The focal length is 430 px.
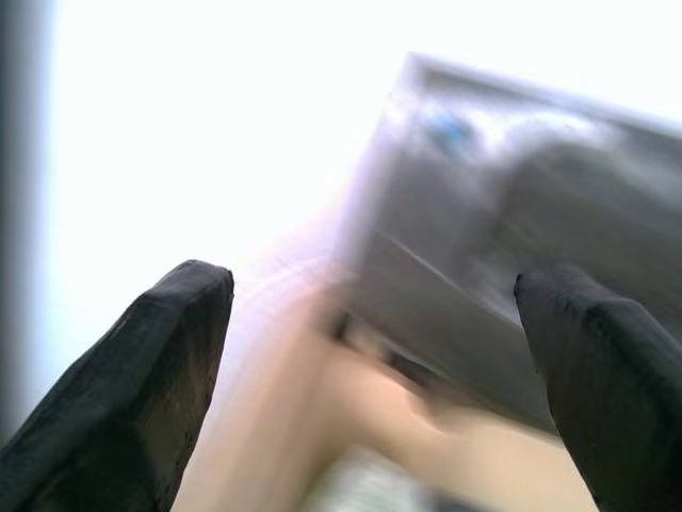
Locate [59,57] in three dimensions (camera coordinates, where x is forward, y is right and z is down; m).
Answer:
(0.395, -0.258, -0.174)

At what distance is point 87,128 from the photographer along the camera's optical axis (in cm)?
41.0

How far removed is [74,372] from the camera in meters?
0.060

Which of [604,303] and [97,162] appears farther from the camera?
[97,162]

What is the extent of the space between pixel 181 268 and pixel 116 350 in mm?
34

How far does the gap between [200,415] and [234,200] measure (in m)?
0.338

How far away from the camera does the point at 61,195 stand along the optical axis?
436 millimetres

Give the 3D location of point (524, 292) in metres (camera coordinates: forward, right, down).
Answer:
(0.098, 0.041, 0.010)

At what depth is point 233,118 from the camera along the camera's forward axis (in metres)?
0.386

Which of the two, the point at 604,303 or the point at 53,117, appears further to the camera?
the point at 53,117

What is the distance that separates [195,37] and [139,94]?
0.242 feet

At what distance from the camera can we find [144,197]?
421 millimetres

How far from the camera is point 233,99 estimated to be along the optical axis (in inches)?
15.03

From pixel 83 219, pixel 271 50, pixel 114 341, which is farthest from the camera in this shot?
pixel 83 219

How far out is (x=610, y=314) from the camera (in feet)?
0.228

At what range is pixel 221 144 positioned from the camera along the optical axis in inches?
15.50

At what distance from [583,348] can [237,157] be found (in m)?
0.362

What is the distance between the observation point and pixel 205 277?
0.085 metres

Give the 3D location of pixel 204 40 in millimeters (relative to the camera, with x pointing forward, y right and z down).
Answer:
(373, -120, -179)

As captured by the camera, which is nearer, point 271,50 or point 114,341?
point 114,341

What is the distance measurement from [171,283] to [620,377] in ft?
0.246

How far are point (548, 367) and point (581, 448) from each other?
1.5 cm

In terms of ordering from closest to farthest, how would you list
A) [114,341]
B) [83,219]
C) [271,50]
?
[114,341]
[271,50]
[83,219]
